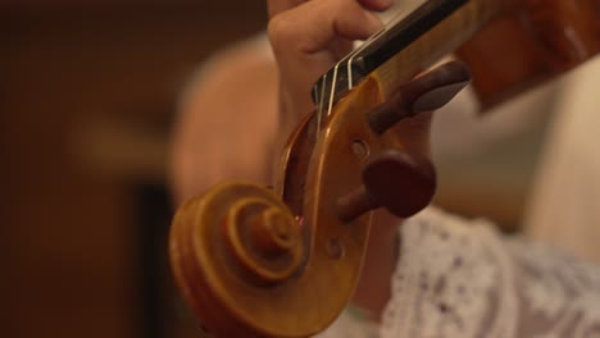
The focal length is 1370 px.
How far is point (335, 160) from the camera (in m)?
0.436
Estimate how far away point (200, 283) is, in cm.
38.1
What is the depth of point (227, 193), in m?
0.393
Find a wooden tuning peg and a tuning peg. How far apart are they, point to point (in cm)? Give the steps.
Wooden tuning peg: pixel (391, 186), depth ≈ 39.6 cm
Tuning peg: pixel (421, 95), depth ≈ 42.4 cm
Gap in the image plane ≈ 3.0 cm
Depth gap = 42.4 - 39.6 = 2.8 cm
Straight-line distance = √(gap in the image plane² + depth gap²) = √(3.0² + 2.8²) = 4.1 cm
